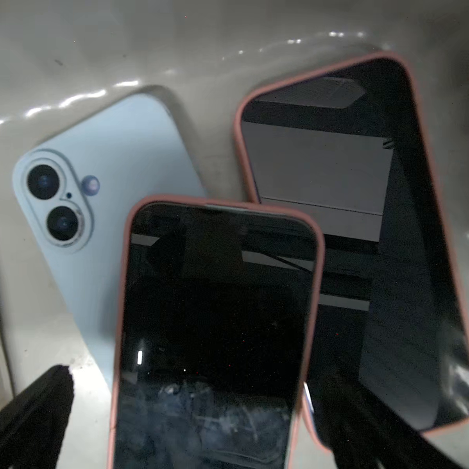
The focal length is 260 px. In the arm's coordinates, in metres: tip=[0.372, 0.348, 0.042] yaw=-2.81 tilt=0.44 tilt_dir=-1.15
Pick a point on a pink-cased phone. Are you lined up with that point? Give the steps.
Pink-cased phone: at (175, 199)
Spot straight below the gripper: (200, 372)
Gap right in the picture ≈ -0.010 m
Gap up in the picture ≈ 0.061 m
Picture right, in the arm's axes = (cos(yaw), sin(yaw)) = (cos(-2.81), sin(-2.81)) = (-0.946, -0.326)
Picture up, in the arm's axes = (-sin(yaw), cos(yaw)) = (0.326, -0.946)
Move = gap right · picture right + gap up · picture up = -0.010 · (-0.946, -0.326) + 0.061 · (0.326, -0.946) = (0.029, -0.054) m
Goal = tip + move = (0.372, 0.348) + (0.029, -0.054) = (0.401, 0.294) m
Distance to move = √(0.029² + (-0.054)²) = 0.061 m
Lined up (within 0.02 m)? 0.061 ≥ 0.02, so no
